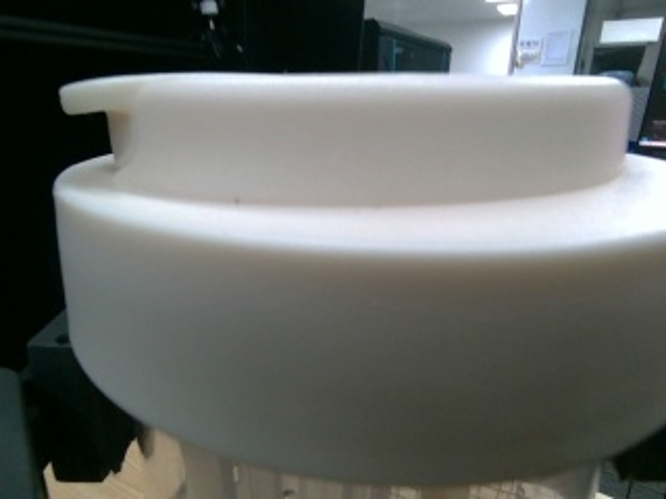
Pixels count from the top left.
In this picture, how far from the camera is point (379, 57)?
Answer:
I'd say 4.3 feet.
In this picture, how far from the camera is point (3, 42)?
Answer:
I'd say 2.7 feet.
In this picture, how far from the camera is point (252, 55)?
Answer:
I'd say 4.2 feet.
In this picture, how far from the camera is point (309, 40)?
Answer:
I'd say 4.2 feet.
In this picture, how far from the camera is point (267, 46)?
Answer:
I'd say 4.3 feet.
